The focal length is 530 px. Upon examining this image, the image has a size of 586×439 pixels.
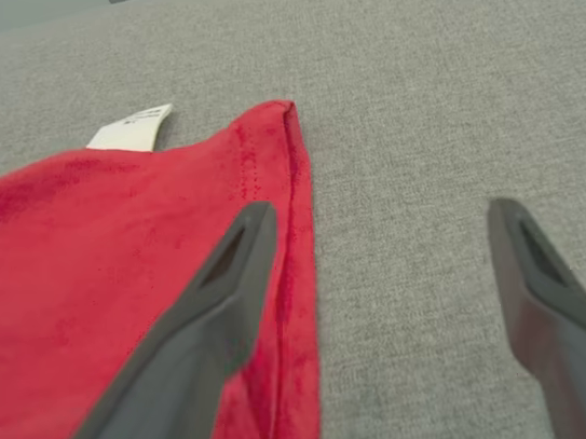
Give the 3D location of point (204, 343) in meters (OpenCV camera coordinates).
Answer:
(-0.012, 0.018, 0.080)

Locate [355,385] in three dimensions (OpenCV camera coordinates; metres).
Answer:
(0.017, 0.043, 0.143)

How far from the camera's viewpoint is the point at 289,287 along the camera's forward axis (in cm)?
16.1

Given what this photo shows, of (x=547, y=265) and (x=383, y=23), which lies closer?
(x=547, y=265)

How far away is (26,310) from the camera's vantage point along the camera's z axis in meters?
0.177

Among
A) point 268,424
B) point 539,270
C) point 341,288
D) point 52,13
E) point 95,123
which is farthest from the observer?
point 52,13

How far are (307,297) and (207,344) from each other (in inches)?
3.18

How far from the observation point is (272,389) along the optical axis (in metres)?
0.143

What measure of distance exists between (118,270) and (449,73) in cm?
14.6

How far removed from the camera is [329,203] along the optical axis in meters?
0.182

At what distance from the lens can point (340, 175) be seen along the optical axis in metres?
0.189

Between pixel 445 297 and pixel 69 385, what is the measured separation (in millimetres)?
107

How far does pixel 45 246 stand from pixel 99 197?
0.078 ft

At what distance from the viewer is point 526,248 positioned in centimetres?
8.8

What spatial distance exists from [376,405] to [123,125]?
153mm

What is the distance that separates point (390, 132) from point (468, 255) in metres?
0.062

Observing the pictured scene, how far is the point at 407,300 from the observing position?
152 millimetres

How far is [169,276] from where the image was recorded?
173 millimetres

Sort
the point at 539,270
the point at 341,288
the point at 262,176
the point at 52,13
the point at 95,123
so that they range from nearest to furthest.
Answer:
the point at 539,270, the point at 341,288, the point at 262,176, the point at 95,123, the point at 52,13

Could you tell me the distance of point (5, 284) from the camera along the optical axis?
0.603 ft

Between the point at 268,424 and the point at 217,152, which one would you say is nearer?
the point at 268,424

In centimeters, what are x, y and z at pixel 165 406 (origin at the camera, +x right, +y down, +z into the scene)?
(-1.6, 2.3, 7.1)

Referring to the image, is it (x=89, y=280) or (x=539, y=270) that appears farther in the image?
(x=89, y=280)
